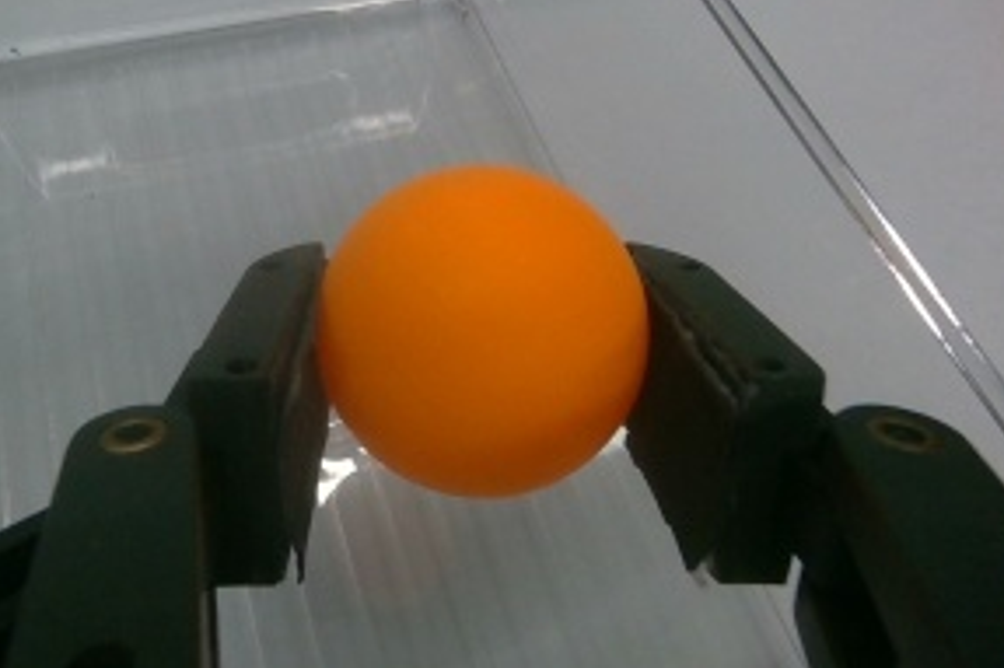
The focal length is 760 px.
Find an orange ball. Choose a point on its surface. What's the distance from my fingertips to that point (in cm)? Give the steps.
Where the fingertips would meet: at (464, 309), depth ≈ 11.4 cm
Orange ball: at (529, 379), depth ≈ 7.4 cm
Forward = object depth − fingertip depth = 7.4 − 11.4 = -4.0 cm
Right of the fingertips ≈ 0.3 cm
Down from the fingertips ≈ 0.4 cm
Straight-line distance = √(forward² + right² + down²) = √((-4.0)² + 0.3² + 0.4²) = 4.0 cm
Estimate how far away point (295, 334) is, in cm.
8.2
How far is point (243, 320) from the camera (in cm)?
8.4
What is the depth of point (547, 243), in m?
0.07
